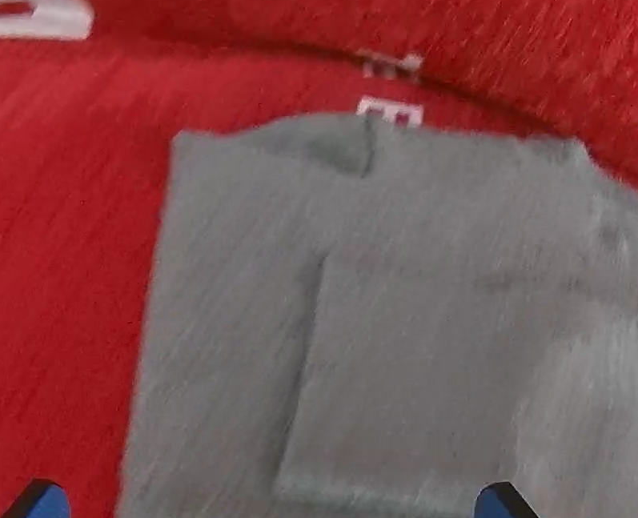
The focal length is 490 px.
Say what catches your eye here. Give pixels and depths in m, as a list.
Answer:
- grey garment (466, 372): 0.161 m

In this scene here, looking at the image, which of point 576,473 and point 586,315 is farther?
point 586,315

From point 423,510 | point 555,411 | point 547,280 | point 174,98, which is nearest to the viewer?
point 423,510

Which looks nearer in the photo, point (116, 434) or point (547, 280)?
point (116, 434)

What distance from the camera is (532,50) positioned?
0.662 feet

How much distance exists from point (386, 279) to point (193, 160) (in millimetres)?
89

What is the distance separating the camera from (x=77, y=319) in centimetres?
17.2

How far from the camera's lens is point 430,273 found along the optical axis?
0.180m

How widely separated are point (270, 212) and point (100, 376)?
0.087m

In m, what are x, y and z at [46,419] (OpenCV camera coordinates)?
(-0.099, 0.056, 0.154)

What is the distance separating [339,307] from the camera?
16.7 centimetres

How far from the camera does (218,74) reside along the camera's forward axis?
23.8 centimetres

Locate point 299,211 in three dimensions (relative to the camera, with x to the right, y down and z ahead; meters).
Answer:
(-0.007, -0.018, 0.185)

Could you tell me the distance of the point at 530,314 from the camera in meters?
0.179

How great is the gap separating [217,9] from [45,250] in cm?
14.7

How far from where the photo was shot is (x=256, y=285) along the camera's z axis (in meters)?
0.168

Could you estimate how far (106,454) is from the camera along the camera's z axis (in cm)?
15.1

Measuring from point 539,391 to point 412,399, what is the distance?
0.050 metres
